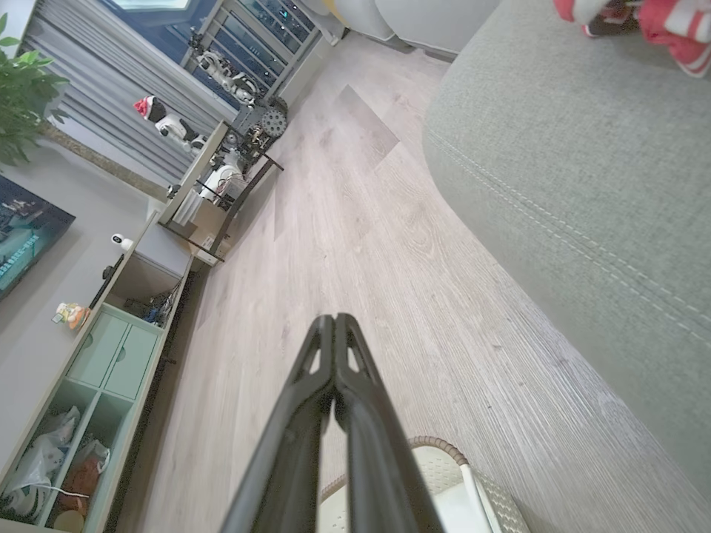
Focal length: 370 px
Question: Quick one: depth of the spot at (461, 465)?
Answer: 41.8 cm

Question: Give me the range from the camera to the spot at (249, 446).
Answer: 102.7 cm

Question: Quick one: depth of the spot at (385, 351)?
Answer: 80.3 cm

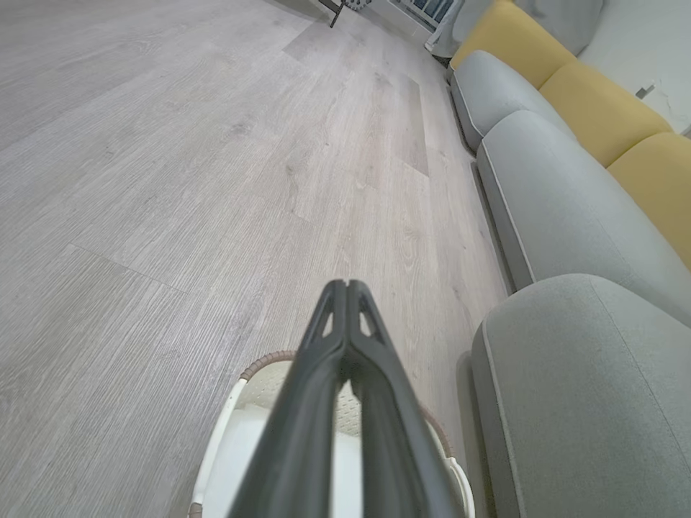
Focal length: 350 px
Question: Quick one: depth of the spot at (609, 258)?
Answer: 85.4 cm

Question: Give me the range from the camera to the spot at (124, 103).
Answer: 77.7 cm

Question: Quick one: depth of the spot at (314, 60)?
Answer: 153.7 cm

